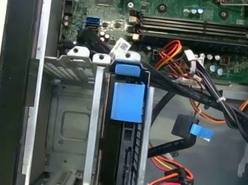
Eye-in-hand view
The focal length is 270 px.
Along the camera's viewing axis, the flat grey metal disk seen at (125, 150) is 7 inches out.
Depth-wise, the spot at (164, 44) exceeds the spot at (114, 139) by 5 inches.
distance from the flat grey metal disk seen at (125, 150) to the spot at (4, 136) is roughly 3 inches
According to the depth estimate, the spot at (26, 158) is 7 inches from the camera.
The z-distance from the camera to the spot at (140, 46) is 13 inches.
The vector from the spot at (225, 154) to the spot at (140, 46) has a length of 7 inches.
